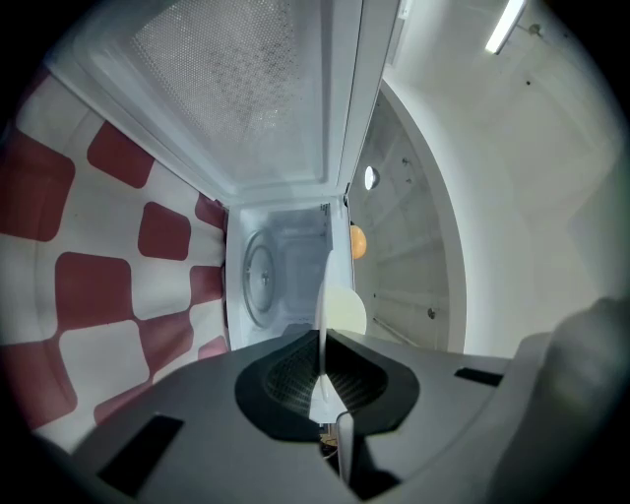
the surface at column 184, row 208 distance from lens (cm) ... 17.4
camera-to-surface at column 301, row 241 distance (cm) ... 50.7
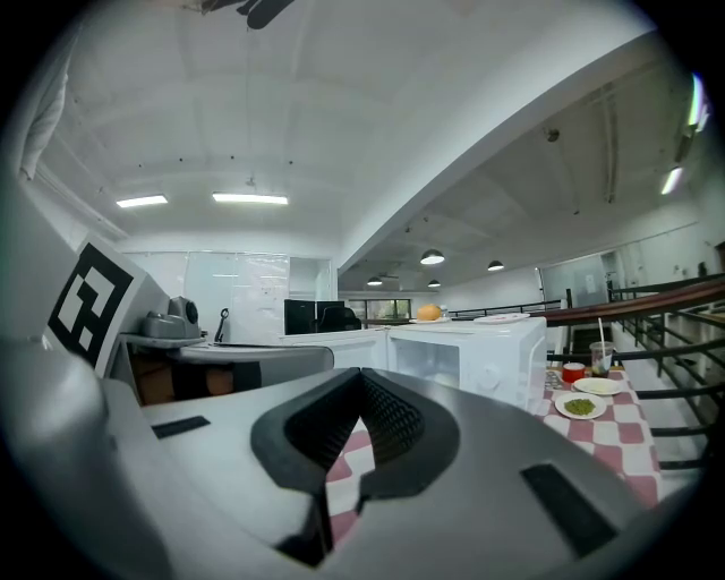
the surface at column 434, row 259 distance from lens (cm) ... 337.6
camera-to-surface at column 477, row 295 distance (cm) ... 503.8
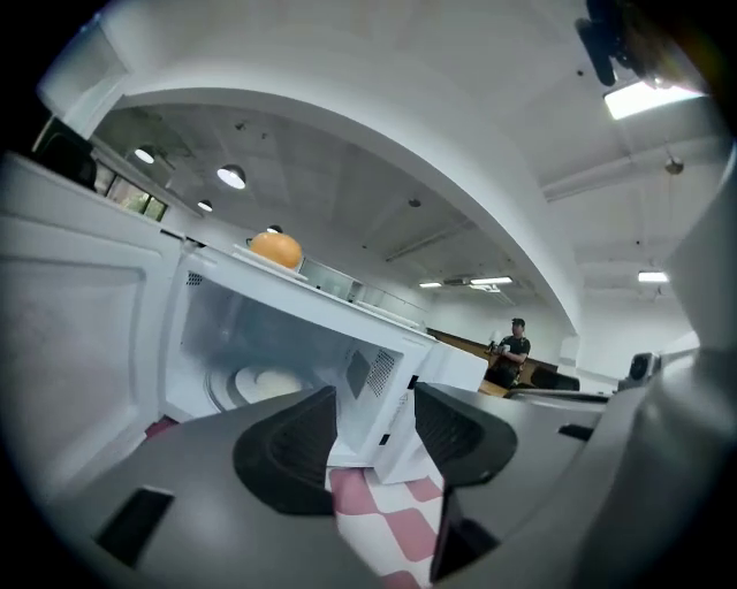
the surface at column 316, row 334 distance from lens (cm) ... 42.0
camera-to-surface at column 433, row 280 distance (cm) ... 517.7
